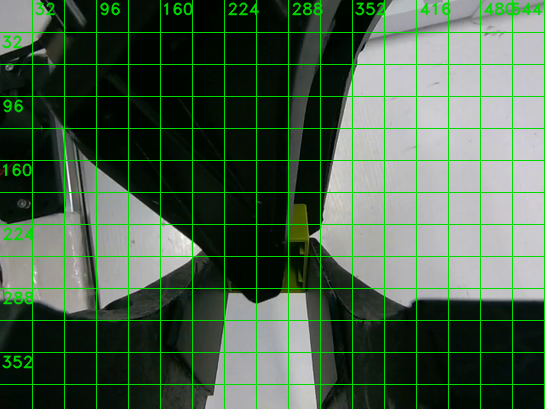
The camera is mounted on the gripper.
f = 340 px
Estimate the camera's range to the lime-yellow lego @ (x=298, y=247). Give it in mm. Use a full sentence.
The lime-yellow lego @ (x=298, y=247) is at a depth of 129 mm.

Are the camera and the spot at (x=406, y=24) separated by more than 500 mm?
No

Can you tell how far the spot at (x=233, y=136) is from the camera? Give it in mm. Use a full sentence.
The range from the camera to the spot at (x=233, y=136) is 88 mm.

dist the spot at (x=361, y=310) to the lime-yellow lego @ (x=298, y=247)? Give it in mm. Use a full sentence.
The segment joining the spot at (x=361, y=310) and the lime-yellow lego @ (x=298, y=247) has a length of 61 mm.

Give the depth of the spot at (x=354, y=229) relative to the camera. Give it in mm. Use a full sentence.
By my estimate, the spot at (x=354, y=229) is 371 mm from the camera.

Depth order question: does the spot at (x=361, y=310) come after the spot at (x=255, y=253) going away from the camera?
No

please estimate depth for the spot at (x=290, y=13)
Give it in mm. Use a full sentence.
The camera depth at the spot at (x=290, y=13) is 66 mm.

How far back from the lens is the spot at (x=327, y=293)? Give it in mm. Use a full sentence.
By my estimate, the spot at (x=327, y=293) is 85 mm from the camera.

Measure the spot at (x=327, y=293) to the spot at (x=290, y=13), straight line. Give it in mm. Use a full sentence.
Between the spot at (x=327, y=293) and the spot at (x=290, y=13), the distance is 64 mm.

